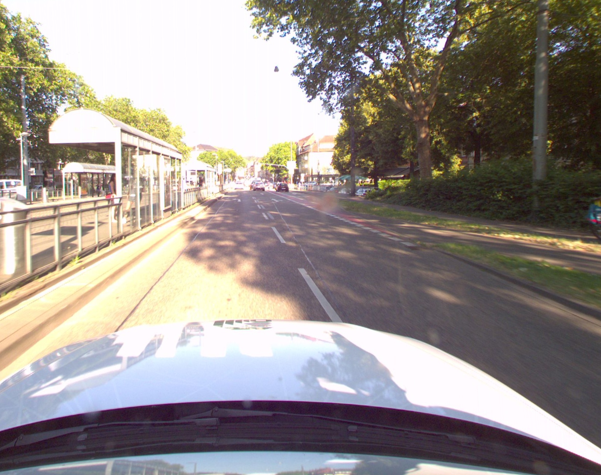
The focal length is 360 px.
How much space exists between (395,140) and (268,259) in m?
39.9

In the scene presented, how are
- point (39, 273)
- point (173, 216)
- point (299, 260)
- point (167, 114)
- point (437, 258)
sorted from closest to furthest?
1. point (39, 273)
2. point (299, 260)
3. point (437, 258)
4. point (173, 216)
5. point (167, 114)

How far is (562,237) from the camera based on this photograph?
9460 millimetres

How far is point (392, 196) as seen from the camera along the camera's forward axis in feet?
82.6

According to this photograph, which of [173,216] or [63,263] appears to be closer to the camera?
[63,263]

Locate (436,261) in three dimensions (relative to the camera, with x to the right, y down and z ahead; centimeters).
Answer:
(249, 40, 748)

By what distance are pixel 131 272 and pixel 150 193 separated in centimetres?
498

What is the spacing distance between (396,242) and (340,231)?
2355mm

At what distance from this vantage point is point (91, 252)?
20.1ft

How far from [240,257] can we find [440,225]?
772 centimetres

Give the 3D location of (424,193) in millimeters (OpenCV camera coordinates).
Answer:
(6201, -2352, 19760)

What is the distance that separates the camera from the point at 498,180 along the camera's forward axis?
47.8 ft

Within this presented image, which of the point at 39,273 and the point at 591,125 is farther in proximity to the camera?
the point at 591,125

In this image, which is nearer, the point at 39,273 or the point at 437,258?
the point at 39,273

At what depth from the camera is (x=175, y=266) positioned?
647 cm

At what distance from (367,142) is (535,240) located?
4452 cm

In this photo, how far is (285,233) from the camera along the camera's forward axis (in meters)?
10.7

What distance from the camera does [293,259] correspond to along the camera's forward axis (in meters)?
7.26

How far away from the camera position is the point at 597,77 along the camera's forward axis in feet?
69.3

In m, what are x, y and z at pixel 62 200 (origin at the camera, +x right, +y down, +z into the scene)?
(-18.15, -2.57, 24.40)

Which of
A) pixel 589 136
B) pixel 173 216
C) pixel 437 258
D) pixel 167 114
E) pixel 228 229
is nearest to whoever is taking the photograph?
pixel 437 258

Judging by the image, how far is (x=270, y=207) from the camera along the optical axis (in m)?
21.1

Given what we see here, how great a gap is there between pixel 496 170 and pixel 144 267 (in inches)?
537
